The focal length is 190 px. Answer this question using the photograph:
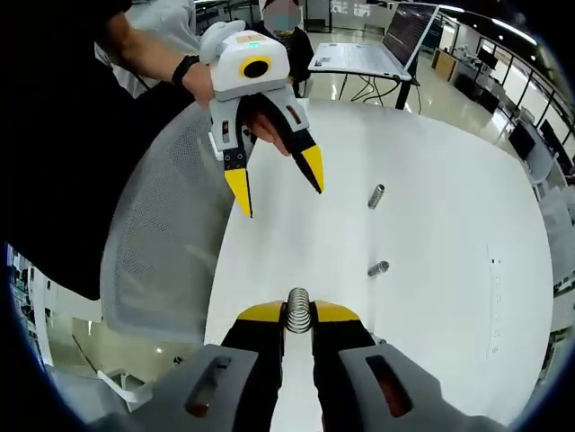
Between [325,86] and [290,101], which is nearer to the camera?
[290,101]

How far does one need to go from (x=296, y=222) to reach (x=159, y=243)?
243 mm

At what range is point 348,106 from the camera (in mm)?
481

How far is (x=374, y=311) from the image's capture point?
9.85 inches

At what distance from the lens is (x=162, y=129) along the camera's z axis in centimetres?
24.5

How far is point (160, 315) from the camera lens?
0.208 m

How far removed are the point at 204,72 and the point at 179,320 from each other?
36.4 cm

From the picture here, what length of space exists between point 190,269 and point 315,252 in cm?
23.3

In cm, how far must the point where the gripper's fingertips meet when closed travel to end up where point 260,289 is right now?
17.0

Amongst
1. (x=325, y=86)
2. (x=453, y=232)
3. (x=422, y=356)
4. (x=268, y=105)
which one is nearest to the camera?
(x=268, y=105)

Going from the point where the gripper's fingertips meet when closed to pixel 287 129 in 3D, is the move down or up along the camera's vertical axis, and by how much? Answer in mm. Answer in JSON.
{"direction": "up", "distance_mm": 156}

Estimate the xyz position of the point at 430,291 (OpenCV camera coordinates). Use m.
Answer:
(0.231, 0.122, 0.251)

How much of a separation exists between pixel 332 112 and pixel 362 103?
128mm

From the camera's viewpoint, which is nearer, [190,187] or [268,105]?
[268,105]

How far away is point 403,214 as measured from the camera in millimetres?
317

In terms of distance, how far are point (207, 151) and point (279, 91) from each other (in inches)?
9.10

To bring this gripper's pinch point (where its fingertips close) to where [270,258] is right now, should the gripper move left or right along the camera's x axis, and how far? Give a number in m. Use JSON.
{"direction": "left", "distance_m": 0.044}

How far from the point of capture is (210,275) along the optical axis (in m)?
0.328

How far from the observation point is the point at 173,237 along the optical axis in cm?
28.7

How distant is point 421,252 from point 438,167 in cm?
24.4

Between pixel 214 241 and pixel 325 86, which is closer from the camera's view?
pixel 214 241

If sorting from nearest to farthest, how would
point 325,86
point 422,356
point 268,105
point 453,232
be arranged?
point 268,105
point 422,356
point 453,232
point 325,86

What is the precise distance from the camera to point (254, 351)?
0.061 metres

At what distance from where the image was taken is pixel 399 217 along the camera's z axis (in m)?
0.316

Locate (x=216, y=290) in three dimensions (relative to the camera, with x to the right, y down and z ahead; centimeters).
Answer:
(-13.1, 11.6, 28.3)

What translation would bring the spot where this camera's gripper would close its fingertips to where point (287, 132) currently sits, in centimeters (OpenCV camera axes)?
(-1.2, -15.3, 5.8)

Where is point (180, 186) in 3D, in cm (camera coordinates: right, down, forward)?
(-21.0, -6.1, 29.6)
